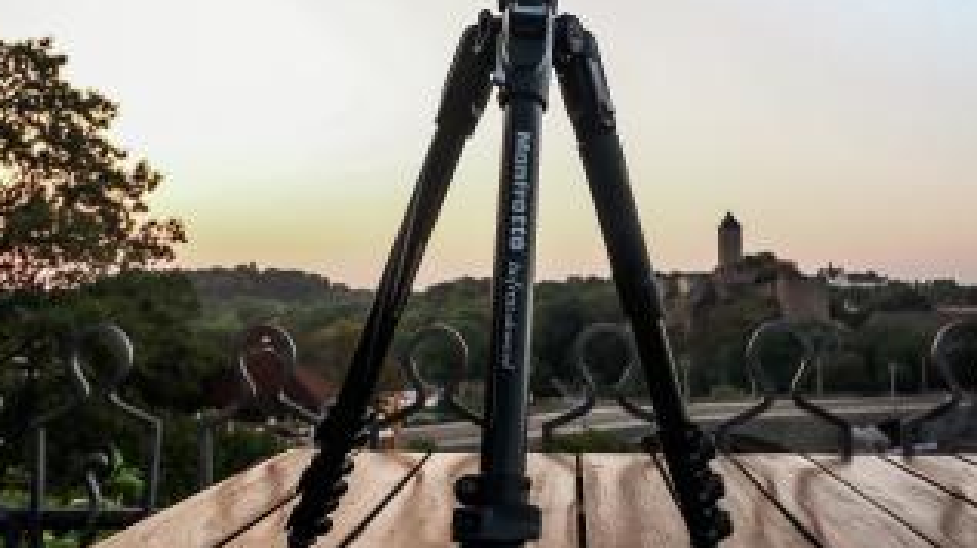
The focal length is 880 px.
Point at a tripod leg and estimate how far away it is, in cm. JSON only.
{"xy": [636, 281], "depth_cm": 56.3}
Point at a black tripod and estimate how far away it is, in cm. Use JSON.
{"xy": [522, 84], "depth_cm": 44.2}
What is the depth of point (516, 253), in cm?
42.7
